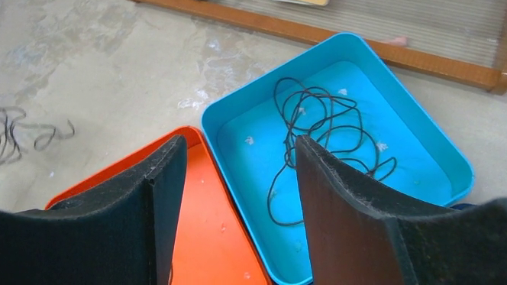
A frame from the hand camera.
Exercise: find the lateral displacement from the fingertips to the orange tray @ (216, 258). Measure in centimetres. Tell me briefly. -> For the orange tray @ (216, 258): 2.5 centimetres to the left.
The gripper tips — how far from the blue tray @ (339, 65), in centimetres? Answer in a sentence. -> It's 26.7 centimetres.
